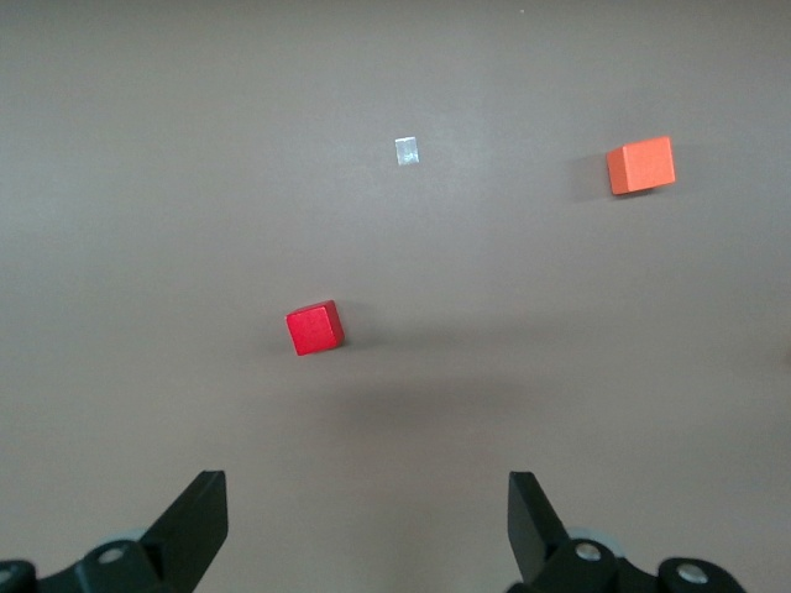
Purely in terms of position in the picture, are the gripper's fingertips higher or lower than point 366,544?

higher

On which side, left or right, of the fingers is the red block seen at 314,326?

left

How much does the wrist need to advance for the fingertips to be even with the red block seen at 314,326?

approx. 15.0 inches

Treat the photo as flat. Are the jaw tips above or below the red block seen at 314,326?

below

